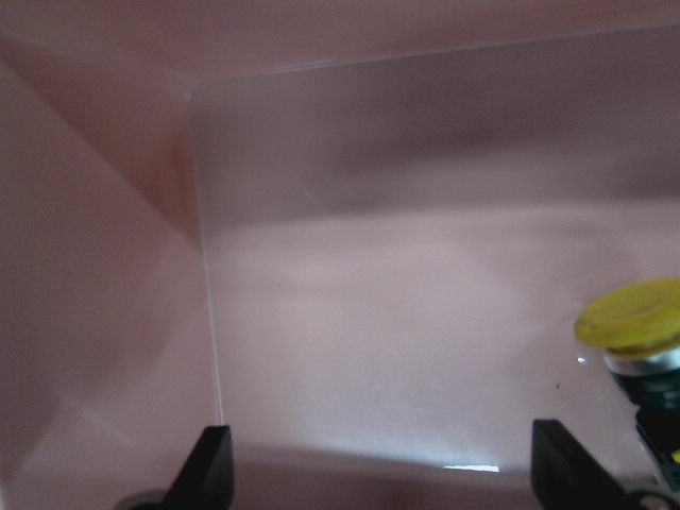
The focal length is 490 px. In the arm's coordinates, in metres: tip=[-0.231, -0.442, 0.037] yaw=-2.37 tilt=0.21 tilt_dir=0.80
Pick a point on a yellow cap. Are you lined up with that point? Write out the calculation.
Yellow cap: pixel (633, 323)
Where the gripper would land: (392, 391)
Error right in the picture: about 0.074 m
Error up in the picture: about 0.038 m
Picture right, in the arm's axes = (cos(yaw), sin(yaw)) = (cos(-2.37), sin(-2.37)) = (-0.717, -0.697)
Picture up, in the arm's axes = (-sin(yaw), cos(yaw)) = (0.697, -0.717)
Move = error right * picture right + error up * picture up = 0.074 * (-0.717, -0.697) + 0.038 * (0.697, -0.717) = (-0.027, -0.079) m
New position = tip + move = (-0.231, -0.442) + (-0.027, -0.079) = (-0.258, -0.521) m
Distance to move = sqrt((-0.027)^2 + (-0.079)^2) = 0.083 m
Lined up (within 0.02 m)? 0.083 >= 0.02, so no
